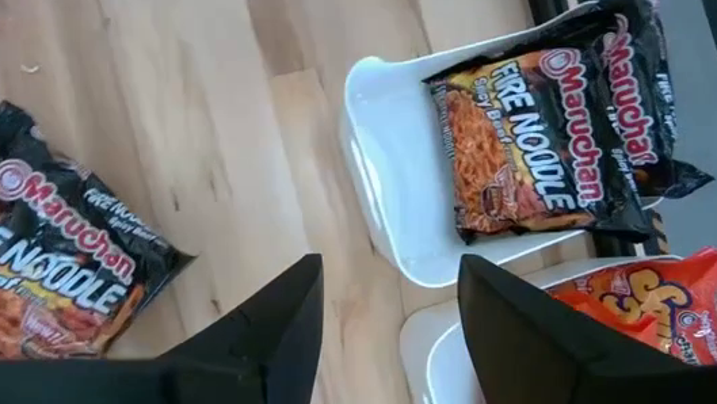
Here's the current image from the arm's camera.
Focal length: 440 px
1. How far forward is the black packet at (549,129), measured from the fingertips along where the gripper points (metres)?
0.176 metres
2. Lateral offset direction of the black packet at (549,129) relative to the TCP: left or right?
right
